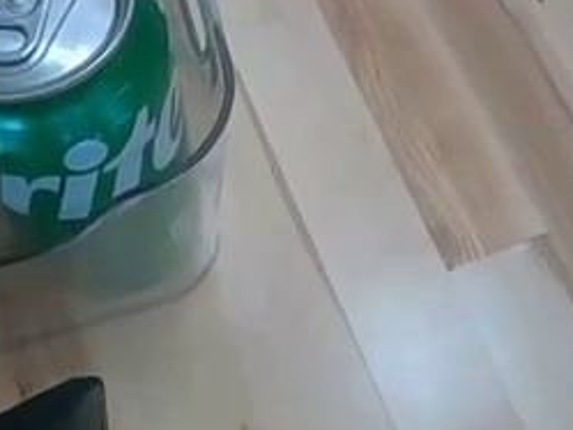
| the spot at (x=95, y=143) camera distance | 0.18 metres |
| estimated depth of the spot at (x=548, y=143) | 0.31 metres |
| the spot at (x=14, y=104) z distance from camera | 0.17 metres |
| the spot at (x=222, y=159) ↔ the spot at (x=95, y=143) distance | 0.12 metres |
